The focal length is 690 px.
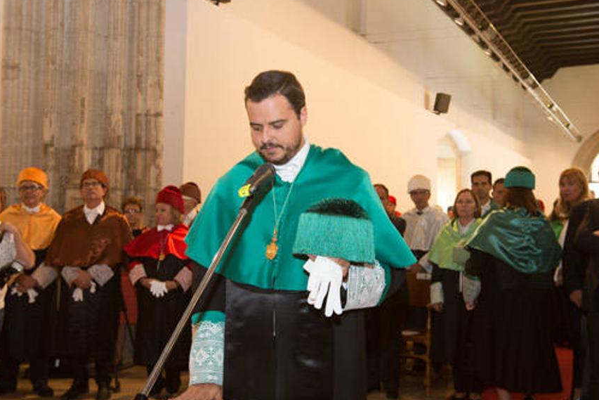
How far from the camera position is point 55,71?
6643 mm

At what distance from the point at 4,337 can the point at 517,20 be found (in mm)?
13593

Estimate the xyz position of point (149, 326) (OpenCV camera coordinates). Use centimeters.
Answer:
(-120, 101, 549)

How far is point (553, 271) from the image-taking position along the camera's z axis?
480cm

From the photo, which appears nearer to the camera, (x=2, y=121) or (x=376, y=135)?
(x=2, y=121)

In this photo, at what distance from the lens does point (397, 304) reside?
5705 mm

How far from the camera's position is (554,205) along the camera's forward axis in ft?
18.5

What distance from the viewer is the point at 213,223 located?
2.08 meters

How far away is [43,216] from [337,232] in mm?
4369

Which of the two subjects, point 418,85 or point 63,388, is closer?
point 63,388

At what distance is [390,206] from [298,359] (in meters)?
5.04

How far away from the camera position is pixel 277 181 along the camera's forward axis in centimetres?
207

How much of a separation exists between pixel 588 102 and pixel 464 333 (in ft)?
58.2

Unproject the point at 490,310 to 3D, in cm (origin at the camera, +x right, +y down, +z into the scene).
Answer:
(136, 78, 490)

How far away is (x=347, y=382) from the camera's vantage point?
6.25 feet

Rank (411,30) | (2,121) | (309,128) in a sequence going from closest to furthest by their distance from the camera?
(2,121) < (309,128) < (411,30)

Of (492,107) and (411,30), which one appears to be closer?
(411,30)

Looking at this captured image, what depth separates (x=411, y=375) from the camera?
674cm

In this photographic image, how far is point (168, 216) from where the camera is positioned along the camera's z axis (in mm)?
5576

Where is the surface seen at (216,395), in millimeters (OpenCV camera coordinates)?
(-234, 552, 1954)

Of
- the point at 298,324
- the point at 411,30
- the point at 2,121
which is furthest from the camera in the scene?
the point at 411,30

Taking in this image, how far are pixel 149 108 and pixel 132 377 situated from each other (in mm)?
2571

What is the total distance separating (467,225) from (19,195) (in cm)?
382
